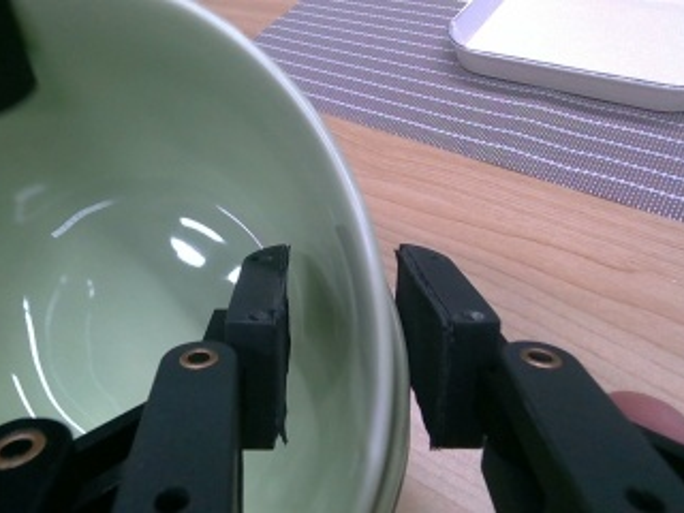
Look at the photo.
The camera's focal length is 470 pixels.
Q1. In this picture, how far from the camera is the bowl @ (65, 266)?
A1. About 16.2 centimetres

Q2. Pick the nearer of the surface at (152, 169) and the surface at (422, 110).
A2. The surface at (152, 169)

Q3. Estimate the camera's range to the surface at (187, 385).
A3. About 6.0 centimetres

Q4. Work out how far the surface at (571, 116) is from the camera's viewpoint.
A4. About 25.7 centimetres

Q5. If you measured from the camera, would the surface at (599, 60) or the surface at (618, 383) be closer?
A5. The surface at (618, 383)

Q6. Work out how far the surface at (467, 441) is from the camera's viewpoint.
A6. About 7.8 centimetres

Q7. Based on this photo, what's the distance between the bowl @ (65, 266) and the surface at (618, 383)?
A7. About 20.3 centimetres

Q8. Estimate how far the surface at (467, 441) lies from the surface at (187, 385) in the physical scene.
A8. About 4.6 centimetres

